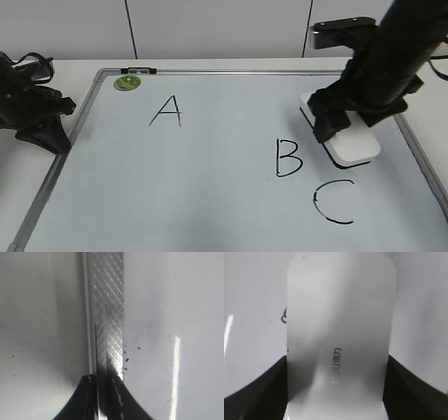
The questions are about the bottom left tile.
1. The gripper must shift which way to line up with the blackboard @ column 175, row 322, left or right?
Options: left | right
right
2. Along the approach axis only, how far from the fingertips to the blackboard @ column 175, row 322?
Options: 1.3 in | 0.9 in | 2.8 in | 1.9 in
0.9 in
